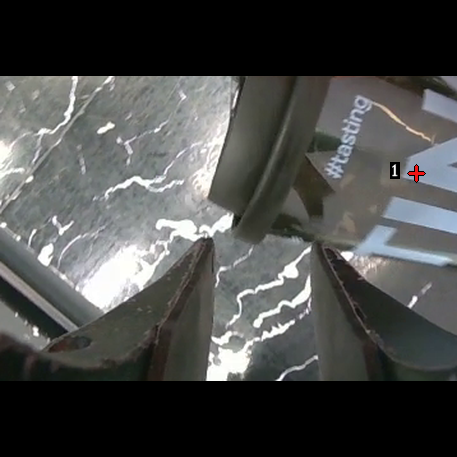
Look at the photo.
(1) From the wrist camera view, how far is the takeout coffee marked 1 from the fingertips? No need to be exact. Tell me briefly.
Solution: Measured at the fingertips, my distance to the takeout coffee marked 1 is 51 mm.
